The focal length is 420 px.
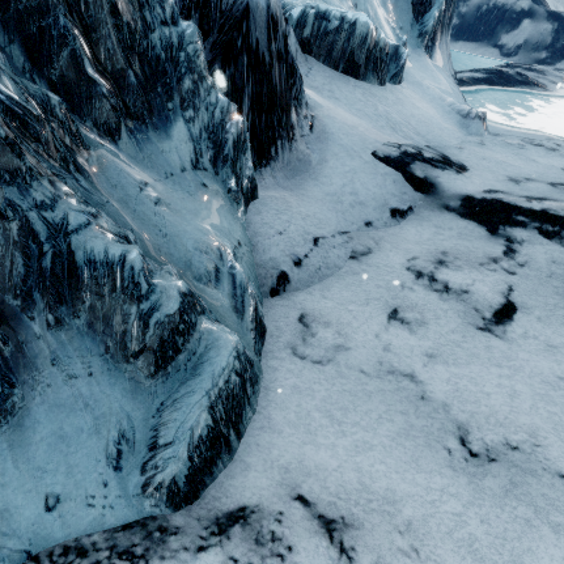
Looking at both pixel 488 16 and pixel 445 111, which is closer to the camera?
pixel 445 111

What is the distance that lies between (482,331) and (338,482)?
3.05 m

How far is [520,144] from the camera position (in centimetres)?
1296

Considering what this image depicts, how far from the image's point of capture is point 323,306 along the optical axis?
18.7 ft

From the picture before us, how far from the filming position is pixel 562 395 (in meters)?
4.93

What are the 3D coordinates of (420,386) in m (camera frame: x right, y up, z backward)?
(1.57, -1.19, -4.77)

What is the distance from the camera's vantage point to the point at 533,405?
4.75 meters

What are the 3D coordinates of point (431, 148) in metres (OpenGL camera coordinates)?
(3.84, 3.44, -10.99)

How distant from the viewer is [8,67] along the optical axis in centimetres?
380

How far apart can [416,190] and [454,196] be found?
2.50ft

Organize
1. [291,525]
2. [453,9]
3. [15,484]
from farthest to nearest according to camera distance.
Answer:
[453,9] → [291,525] → [15,484]

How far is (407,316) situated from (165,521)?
12.7 ft

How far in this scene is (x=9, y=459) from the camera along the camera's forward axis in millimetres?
3006

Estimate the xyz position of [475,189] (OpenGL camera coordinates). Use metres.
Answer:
(4.11, 1.97, -9.06)

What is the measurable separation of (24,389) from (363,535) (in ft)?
9.62

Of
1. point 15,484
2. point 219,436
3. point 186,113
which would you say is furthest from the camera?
point 186,113

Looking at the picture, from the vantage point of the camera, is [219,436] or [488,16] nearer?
[219,436]

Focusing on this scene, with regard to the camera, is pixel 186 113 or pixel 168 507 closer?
pixel 168 507

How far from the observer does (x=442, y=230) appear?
7809mm

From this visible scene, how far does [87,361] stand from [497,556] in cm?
376

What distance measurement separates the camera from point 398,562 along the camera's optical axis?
10.8 ft

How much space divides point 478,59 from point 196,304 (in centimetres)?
4303

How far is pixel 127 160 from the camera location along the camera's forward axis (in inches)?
190
